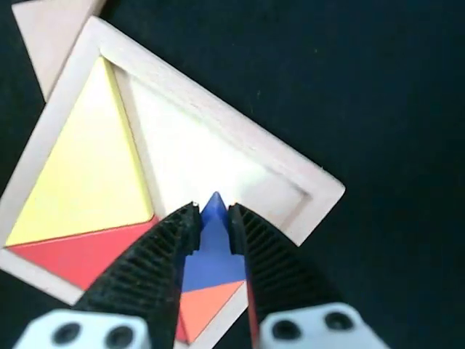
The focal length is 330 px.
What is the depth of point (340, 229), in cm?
16.5
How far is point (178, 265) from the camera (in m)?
0.100
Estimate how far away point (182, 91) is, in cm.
14.0
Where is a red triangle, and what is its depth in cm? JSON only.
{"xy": [81, 255], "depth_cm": 16.0}
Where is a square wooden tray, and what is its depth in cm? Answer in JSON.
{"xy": [218, 110], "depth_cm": 14.2}
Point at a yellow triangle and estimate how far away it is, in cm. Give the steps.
Pixel: (87, 174)
Endpoints: (52, 150), (150, 199)
Size in pixels = sqrt((150 - 52)**2 + (199 - 150)**2) = 110 px
Actual size ~ 4.8 cm
Distance from the camera = focal length * actual size / size in pixels = 330 * 4.8 / 110 = 14.4 cm
